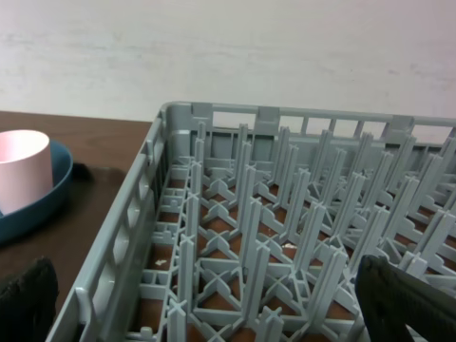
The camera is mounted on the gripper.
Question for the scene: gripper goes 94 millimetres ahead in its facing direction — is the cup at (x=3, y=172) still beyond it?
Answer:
Yes.
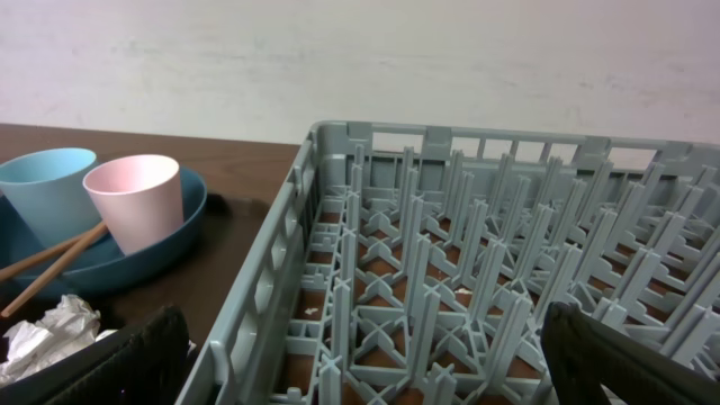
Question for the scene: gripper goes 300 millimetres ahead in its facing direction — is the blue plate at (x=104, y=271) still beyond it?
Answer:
No.
